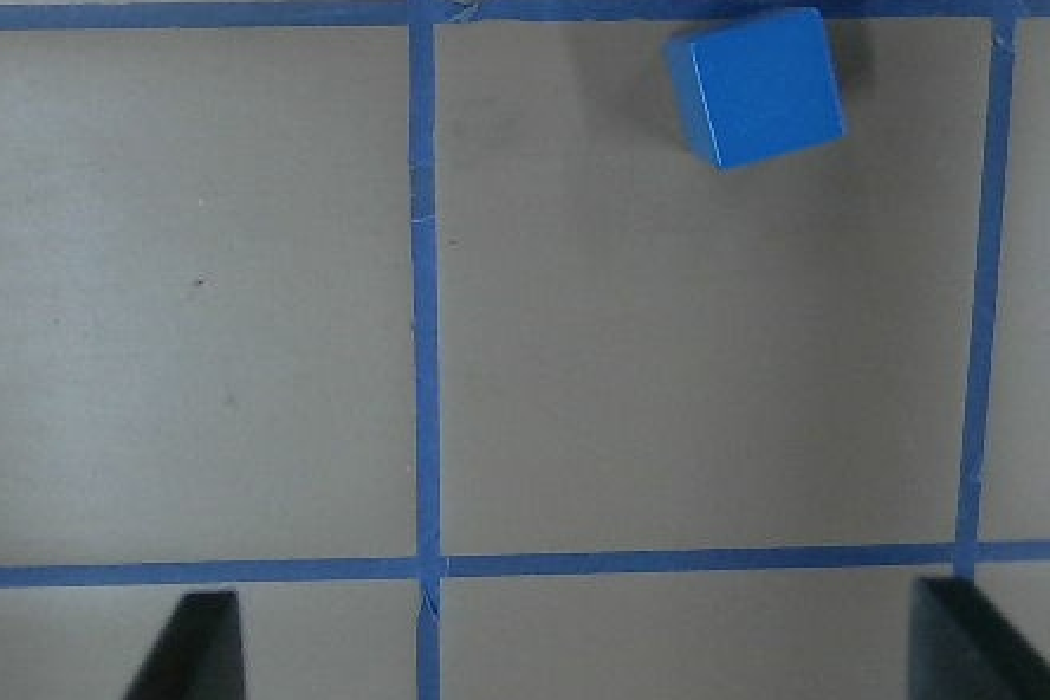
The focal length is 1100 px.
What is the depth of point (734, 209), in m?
0.460
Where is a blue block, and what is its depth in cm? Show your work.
Pixel: (757, 95)
Endpoints: (681, 108), (832, 69)
Size in pixels = √((832 - 681)² + (108 - 69)²) = 156 px
Real size ≈ 5.7 cm
Distance = focal length · real size / size in pixels = 1100 · 5.7 / 156 = 40.2 cm
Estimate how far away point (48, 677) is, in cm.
48.7
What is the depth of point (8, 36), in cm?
43.9
